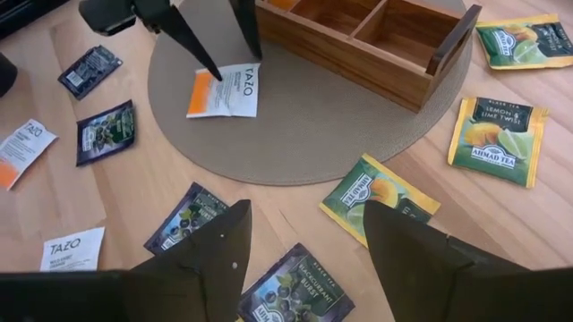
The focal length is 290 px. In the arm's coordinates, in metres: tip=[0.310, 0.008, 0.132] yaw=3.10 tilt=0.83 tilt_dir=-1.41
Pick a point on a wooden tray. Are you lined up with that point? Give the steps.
Wooden tray: pixel (376, 36)
Where the gripper would land, going straight down: (335, 260)
Offset right in the picture ≈ 0.060 m
Offset up in the picture ≈ 0.220 m
Picture right, in the arm's axes = (cos(yaw), sin(yaw)) = (cos(3.10), sin(3.10)) = (-0.999, 0.042)
Picture up, in the arm's axes = (-sin(yaw), cos(yaw)) = (-0.042, -0.999)
Move = offset right × picture right + offset up × picture up = 0.060 × (-0.999, 0.042) + 0.220 × (-0.042, -0.999) = (-0.069, -0.217) m
New position = tip + move = (0.310, 0.008) + (-0.069, -0.217) = (0.241, -0.209) m
Distance to move = √((-0.069)² + (-0.217)²) = 0.228 m
Lined up (within 0.02 m)? 0.228 ≥ 0.02, so no
